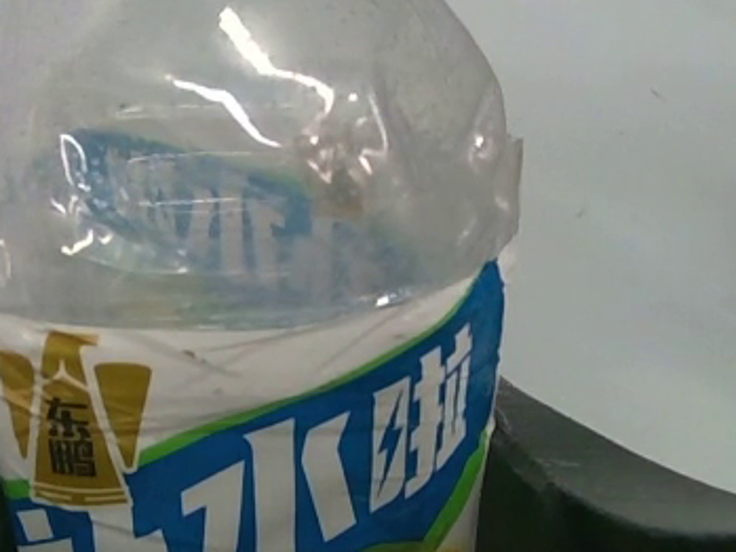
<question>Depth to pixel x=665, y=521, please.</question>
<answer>6.7cm</answer>
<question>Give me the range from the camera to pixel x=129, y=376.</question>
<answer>7.4cm</answer>
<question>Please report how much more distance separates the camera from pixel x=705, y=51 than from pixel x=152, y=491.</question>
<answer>48.2cm</answer>
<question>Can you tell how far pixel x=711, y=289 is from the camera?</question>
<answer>47.9cm</answer>
